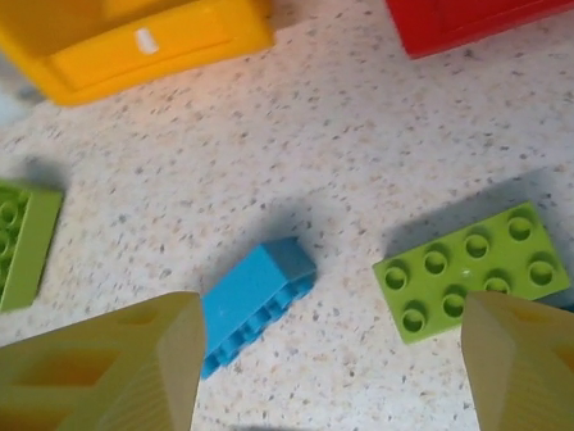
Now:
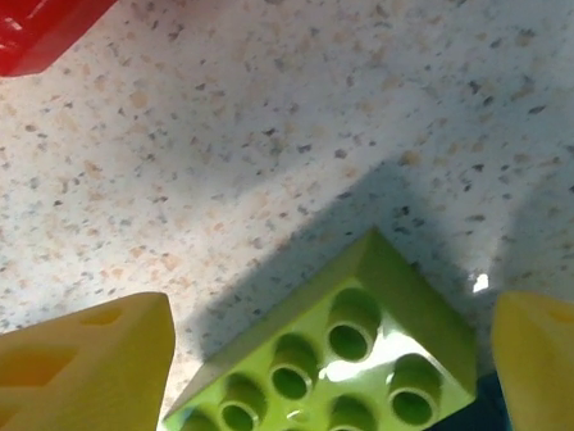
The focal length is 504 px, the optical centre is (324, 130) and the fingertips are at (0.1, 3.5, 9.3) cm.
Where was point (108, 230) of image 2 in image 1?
[361, 161]
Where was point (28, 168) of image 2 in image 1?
[328, 113]
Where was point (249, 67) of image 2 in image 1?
[490, 99]
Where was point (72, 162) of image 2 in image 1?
[359, 117]
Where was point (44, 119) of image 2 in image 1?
[354, 90]
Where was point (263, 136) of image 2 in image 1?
[483, 135]
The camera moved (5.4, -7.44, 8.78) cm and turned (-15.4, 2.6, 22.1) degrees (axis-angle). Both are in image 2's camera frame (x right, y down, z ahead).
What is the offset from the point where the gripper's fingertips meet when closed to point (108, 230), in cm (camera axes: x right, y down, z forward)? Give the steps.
Match in image 1: (361, 161)
Lens distortion: small
With the camera's turn undone = (361, 161) rotated by (15.4, -2.6, -22.1) degrees = (322, 15)
Shift in y = 15 - 230 = -215 px
Pixels from centre = 15 - 130 = -115 px
Depth = (focal length * move down - pixels from centre * move ahead) / shift = (504 * (-7.44) - (-115) * 8.78) / (-215) = (-3749.76 - (-1009.7)) / (-215) = -2740.06 / (-215) = 12.7 cm
Right of the camera = (x - centre x) * depth / focal length = (108 - 324) * 12.7 / 504 = -5.4 cm
Down from the camera = (y - centre y) * depth / focal length = (230 - 130) * 12.7 / 504 = 2.5 cm
From the fingertips = (right, down, depth) - fingertips = (-5.4, 2.5, 12.7) - (0.1, 3.5, 9.3) = (-5.5, -1.0, 3.4) cm
Would the fingertips close on that exact spot? no
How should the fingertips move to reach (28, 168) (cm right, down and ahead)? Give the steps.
Match in image 1: (328, 113)
Lens distortion: small
With the camera's turn undone = (328, 113) rotated by (15.4, -2.6, -22.1) degrees = (271, -20)
Shift in x = 271 - 28 = 243 px
Pixels from centre = 271 - 324 = -53 px
Depth = (focal length * move right - pixels from centre * move ahead) / shift = (504 * 5.4 - (-53) * 8.78) / 243 = (2721.6 - (-465.34)) / 243 = 3186.94 / 243 = 13.1 cm
Right of the camera = (x - centre x) * depth / focal length = (28 - 324) * 13.1 / 504 = -7.7 cm
Down from the camera = (y - centre y) * depth / focal length = (168 - 130) * 13.1 / 504 = 1.0 cm
From the fingertips = (right, down, depth) - fingertips = (-7.7, 1.0, 13.1) - (0.1, 3.5, 9.3) = (-7.8, -2.5, 3.8) cm
Would the fingertips close on that exact spot? no
